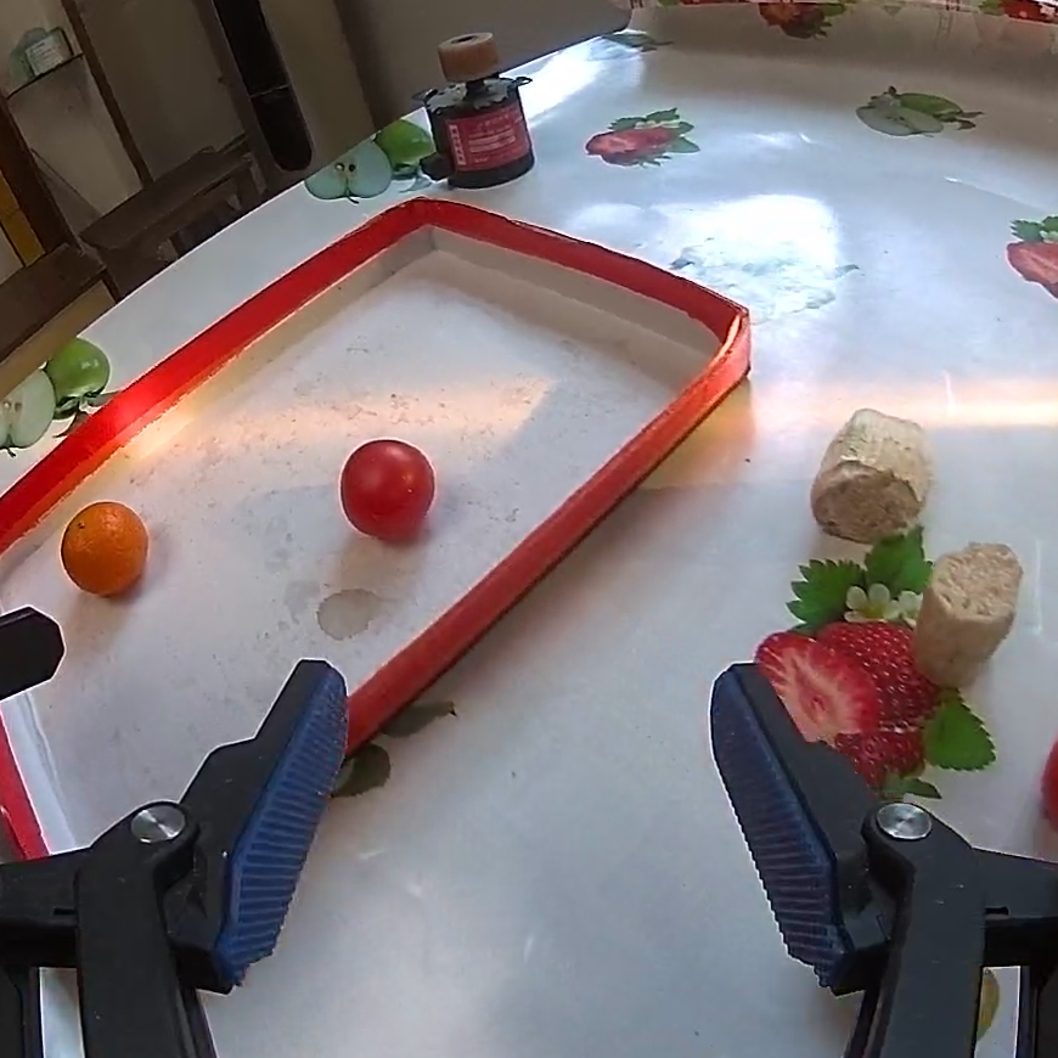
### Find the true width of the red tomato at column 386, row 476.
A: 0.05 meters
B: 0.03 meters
B

